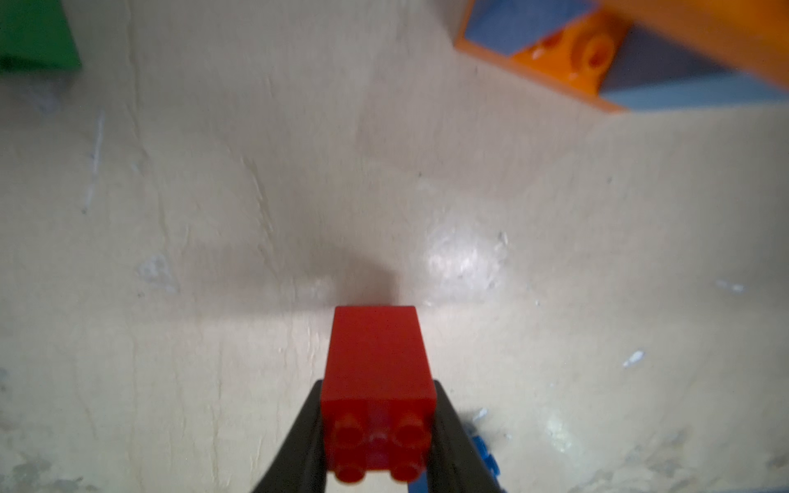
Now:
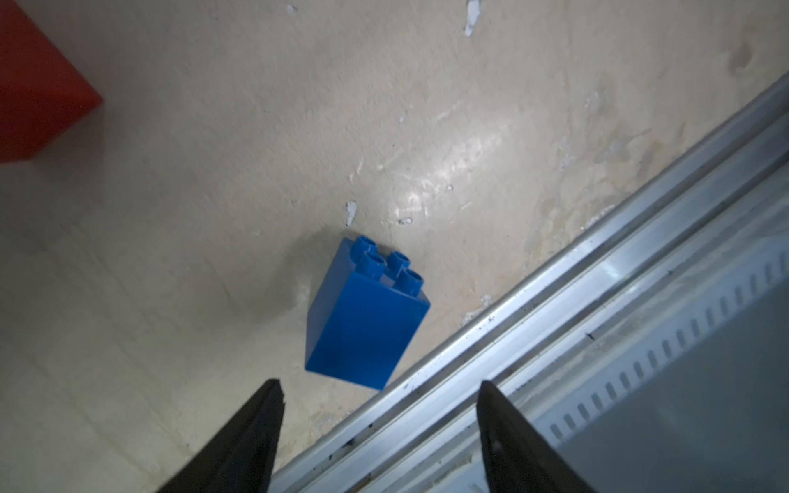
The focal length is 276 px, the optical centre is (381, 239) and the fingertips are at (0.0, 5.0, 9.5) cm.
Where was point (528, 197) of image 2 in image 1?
[592, 465]
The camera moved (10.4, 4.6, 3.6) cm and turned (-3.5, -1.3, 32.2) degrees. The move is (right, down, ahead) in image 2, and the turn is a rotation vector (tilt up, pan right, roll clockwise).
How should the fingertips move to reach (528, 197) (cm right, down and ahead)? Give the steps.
In image 1: (592, 465)
Lens distortion: small
With the camera's turn undone = (592, 465) rotated by (3.5, 1.3, -32.2) degrees = (678, 299)
Parallax in x = 678 - 528 = 150 px
Pixels from centre = 678 - 381 = 297 px
Depth = (focal length * move right - pixels from centre * move ahead) / parallax = (276 * 10.4 - 297 * 3.6) / 150 = (2870.4 - 1069.2) / 150 = 1801.2 / 150 = 12.0 cm
Right of the camera = (x - centre x) * depth / focal length = (528 - 381) * 12.0 / 276 = 6.4 cm
Down from the camera = (y - centre y) * depth / focal length = (197 - 239) * 12.0 / 276 = -1.8 cm
Offset = (right, down, depth) - fingertips = (6.4, -1.8, 12.0) - (0.0, 5.0, 9.5) = (6.4, -6.8, 2.5) cm
If I closed now, would that point be between the fingertips? no
